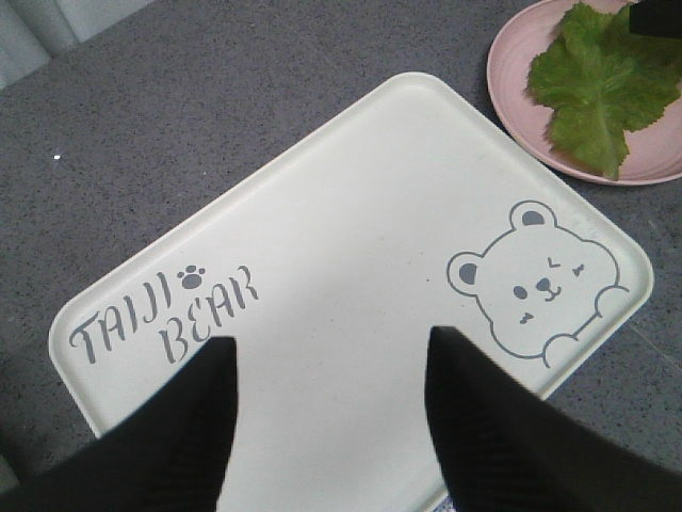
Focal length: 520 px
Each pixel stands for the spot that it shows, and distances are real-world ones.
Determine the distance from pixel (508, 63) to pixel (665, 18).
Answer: 11.9 centimeters.
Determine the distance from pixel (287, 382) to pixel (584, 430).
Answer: 30.7 centimeters.
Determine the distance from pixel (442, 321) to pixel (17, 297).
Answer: 32.3 centimeters.
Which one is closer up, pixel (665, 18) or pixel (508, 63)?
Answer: Pixel (665, 18).
